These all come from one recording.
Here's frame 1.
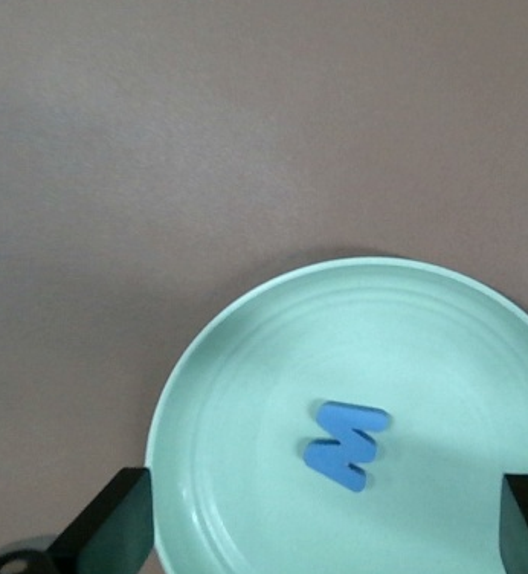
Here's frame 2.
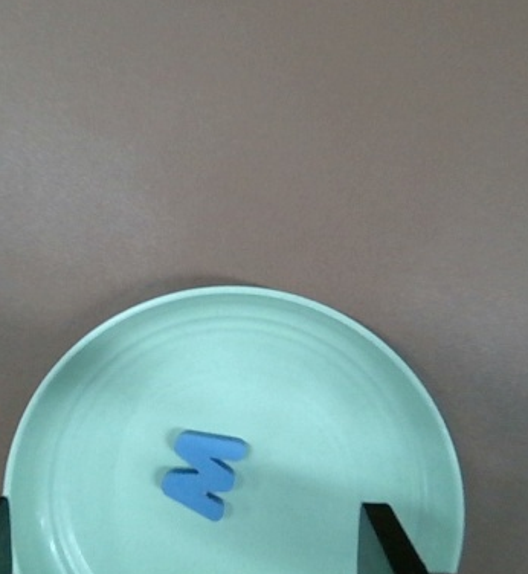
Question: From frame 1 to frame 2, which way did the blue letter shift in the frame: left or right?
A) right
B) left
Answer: B

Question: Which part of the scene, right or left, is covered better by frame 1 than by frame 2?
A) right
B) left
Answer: B

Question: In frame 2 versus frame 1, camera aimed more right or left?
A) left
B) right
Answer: B

